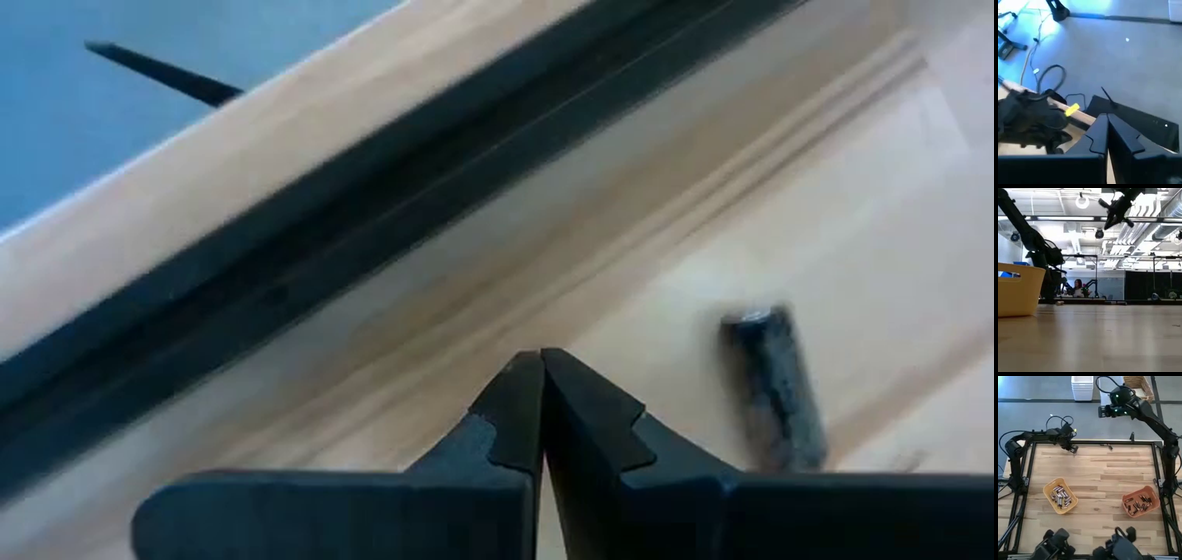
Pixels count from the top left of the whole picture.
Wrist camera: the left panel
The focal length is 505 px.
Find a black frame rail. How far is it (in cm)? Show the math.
Position in the image: (389, 202)
Opposite edges: (343, 152), (405, 252)
Span in pixels = sqrt((405 - 343)^2 + (252 - 152)^2) = 118 px
Real span: about 2.3 cm
Distance = focal length * real span / span in pixels = 505 * 2.3 / 118 = 9.8 cm
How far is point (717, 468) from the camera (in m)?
0.061
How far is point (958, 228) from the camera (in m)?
0.119
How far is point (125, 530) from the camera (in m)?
0.101
